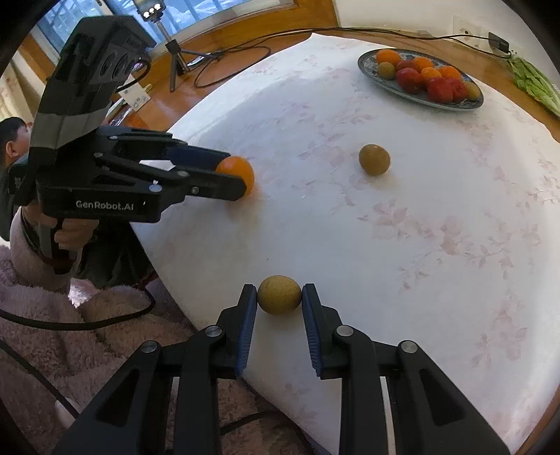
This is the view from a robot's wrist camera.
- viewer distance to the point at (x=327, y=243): 14.2 centimeters.
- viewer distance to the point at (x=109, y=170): 9.3 centimeters.
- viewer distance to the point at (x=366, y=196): 14.8 centimeters.
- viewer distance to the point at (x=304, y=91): 22.2 centimeters.
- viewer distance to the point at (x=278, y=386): 11.2 centimeters.
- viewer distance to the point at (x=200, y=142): 23.3 centimeters.
